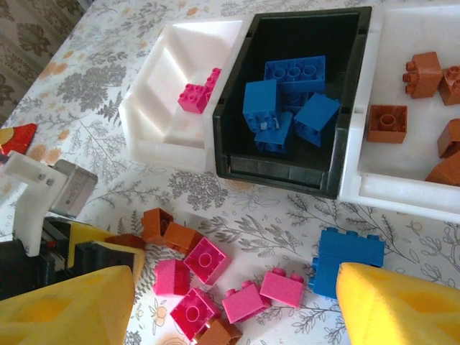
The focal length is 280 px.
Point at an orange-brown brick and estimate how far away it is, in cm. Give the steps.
Position in the image: (182, 238)
Opposite edges: (166, 231), (195, 245)
Apparent size = sqrt((195 - 166)^2 + (245 - 231)^2) = 32 px
Actual size: about 3.3 cm
Depth = focal length * actual size / apparent size = 280 * 3.3 / 32 = 28.9 cm
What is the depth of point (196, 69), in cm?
40.6
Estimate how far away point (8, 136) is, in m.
0.453
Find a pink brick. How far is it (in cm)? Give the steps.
Position in the image: (282, 289)
Opposite edges: (264, 280), (302, 293)
Apparent size = sqrt((302 - 264)^2 + (293 - 280)^2) = 40 px
Actual size: about 3.2 cm
Depth = focal length * actual size / apparent size = 280 * 3.2 / 40 = 22.4 cm
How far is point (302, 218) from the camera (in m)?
0.275
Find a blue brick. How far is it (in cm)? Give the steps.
Position in the image: (297, 75)
Opposite edges: (264, 77), (324, 73)
Apparent size = sqrt((324 - 264)^2 + (77 - 73)^2) = 60 px
Actual size: about 6.3 cm
Depth = focal length * actual size / apparent size = 280 * 6.3 / 60 = 29.4 cm
